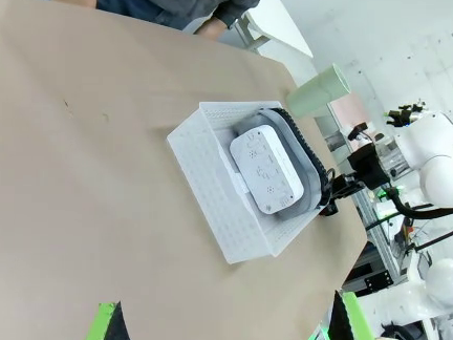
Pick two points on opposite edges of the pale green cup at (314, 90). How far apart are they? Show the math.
Actual size: about 8.2 cm
Edges: (307, 80), (325, 107)
Apparent size = sqrt((325 - 307)^2 + (107 - 80)^2) = 32 px
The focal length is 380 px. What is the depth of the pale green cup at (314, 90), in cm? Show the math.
Distance = focal length * actual size / apparent size = 380 * 8.2 / 32 = 97.4 cm
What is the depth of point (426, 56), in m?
2.314
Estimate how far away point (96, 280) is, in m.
0.343
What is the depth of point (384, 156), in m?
0.723
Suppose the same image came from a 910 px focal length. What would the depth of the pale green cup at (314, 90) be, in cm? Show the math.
Distance = focal length * actual size / apparent size = 910 * 8.2 / 32 = 233.2 cm
